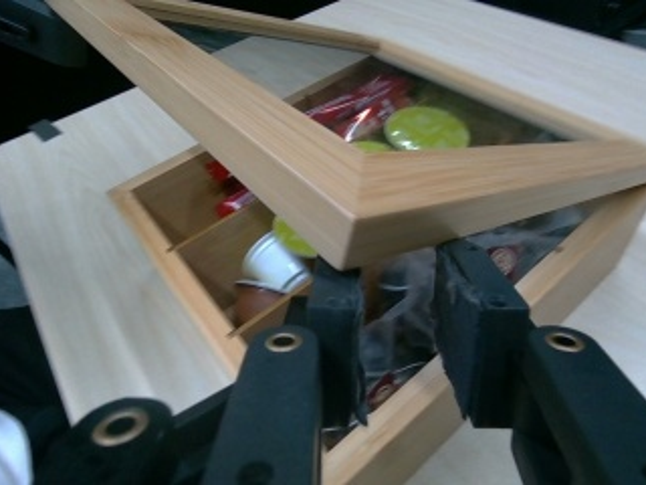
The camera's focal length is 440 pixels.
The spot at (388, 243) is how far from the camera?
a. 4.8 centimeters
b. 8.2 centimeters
b
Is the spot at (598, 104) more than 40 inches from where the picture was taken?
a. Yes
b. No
b
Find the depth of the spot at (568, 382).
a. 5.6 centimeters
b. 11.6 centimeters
a
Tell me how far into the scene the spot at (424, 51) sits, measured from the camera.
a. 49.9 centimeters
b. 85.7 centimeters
a
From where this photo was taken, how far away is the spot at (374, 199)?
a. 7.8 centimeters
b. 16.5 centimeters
a
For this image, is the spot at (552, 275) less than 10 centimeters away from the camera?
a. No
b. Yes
a
